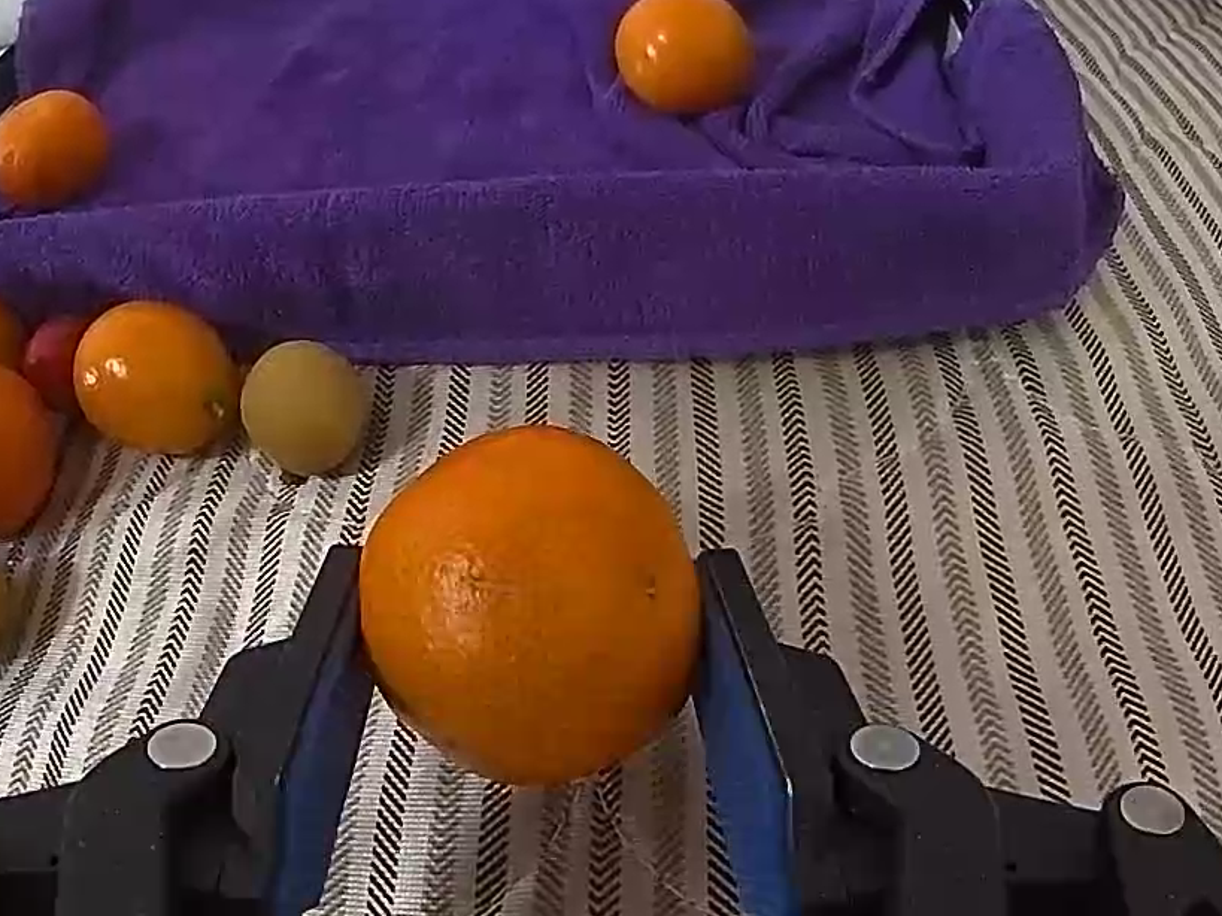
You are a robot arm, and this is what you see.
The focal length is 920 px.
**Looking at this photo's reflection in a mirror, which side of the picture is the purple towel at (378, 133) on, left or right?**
right

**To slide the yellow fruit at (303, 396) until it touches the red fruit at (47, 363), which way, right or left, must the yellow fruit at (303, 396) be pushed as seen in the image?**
left

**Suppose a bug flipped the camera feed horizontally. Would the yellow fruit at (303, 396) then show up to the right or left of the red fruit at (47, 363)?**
left

